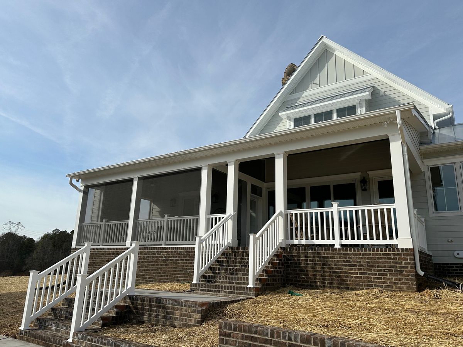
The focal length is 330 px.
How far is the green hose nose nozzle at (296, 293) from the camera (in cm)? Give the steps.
Opposite edges: (288, 291), (302, 296)
Actual size ≈ 29.3 cm
Size in the image = sqrt((302 - 288)^2 + (296 - 291)^2) = 15 px
Distance = focal length * actual size / size in the image = 330 * 29.3 / 15 = 644.6 cm
